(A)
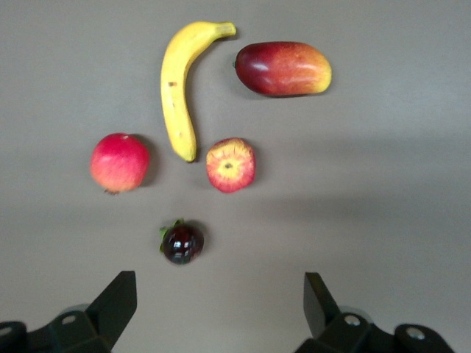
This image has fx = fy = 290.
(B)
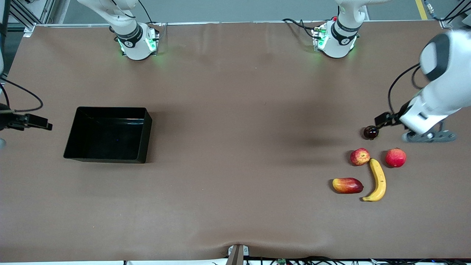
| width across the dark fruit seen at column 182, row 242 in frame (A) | 2.3 inches |
